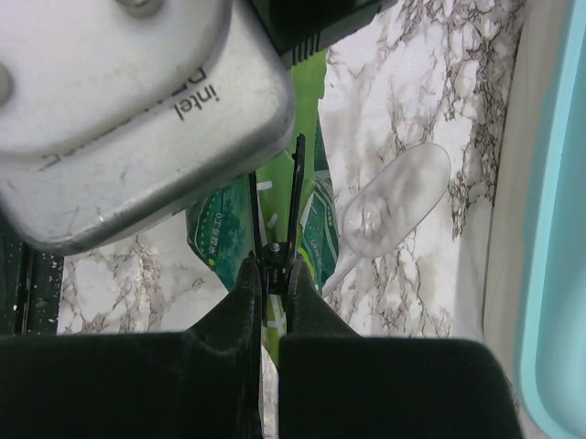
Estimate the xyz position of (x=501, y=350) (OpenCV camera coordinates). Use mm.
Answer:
(190, 120, 329)

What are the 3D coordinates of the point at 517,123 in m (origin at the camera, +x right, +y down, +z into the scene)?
(0.209, -0.092, 0.334)

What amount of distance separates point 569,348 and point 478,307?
0.367 ft

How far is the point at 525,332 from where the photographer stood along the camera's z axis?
11.21 inches

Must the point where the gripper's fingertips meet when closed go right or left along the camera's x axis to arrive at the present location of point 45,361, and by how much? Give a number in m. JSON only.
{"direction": "left", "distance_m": 0.017}

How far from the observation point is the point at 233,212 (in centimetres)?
22.4

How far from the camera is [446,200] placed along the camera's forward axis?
14.57 inches

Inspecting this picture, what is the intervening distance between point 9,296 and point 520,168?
0.475m

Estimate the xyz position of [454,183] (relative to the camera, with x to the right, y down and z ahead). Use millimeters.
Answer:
(165, -39, 370)

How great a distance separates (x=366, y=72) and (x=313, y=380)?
0.367 metres

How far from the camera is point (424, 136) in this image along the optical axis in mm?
364

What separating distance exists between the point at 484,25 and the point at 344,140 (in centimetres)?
19.1

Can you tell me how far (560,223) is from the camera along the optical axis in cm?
27.4

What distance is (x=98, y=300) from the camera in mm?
334

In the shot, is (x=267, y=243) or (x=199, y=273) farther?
(x=199, y=273)

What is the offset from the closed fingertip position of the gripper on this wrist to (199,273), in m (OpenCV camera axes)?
(-0.086, 0.030, 0.195)

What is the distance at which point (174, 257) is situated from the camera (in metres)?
0.340

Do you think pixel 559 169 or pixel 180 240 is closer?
pixel 559 169

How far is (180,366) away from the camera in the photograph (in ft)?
0.108

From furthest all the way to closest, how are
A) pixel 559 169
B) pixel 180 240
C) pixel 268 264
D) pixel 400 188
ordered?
pixel 400 188
pixel 180 240
pixel 559 169
pixel 268 264

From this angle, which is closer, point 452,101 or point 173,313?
point 173,313

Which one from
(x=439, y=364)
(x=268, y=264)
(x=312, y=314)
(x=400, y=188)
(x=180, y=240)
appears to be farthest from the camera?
(x=400, y=188)

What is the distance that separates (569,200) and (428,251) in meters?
0.132

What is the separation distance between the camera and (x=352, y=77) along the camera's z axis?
0.352 m

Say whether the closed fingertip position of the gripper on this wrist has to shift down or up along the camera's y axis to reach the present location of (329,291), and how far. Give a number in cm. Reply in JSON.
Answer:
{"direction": "down", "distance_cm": 5.0}

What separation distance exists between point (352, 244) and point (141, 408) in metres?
0.337

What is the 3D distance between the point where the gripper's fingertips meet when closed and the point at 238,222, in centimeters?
8.2
